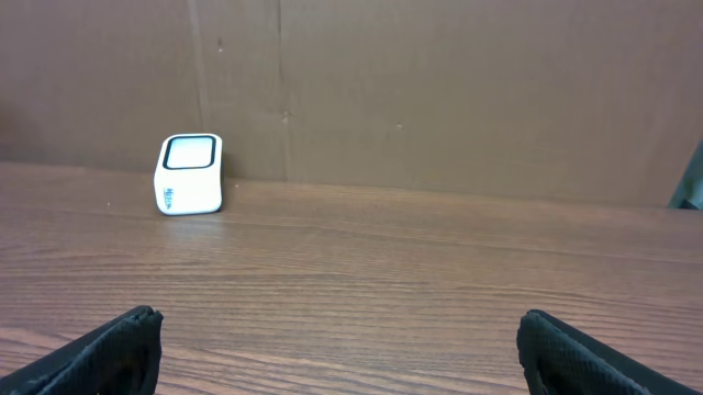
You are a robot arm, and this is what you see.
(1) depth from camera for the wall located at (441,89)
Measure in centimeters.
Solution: approximately 55.4cm
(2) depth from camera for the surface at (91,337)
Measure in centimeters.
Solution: approximately 7.3cm
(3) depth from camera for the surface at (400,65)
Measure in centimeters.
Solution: approximately 54.5cm
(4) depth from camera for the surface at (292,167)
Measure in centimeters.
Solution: approximately 64.0cm
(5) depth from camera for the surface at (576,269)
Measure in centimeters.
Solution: approximately 43.4cm
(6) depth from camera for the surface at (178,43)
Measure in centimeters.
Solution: approximately 56.9cm
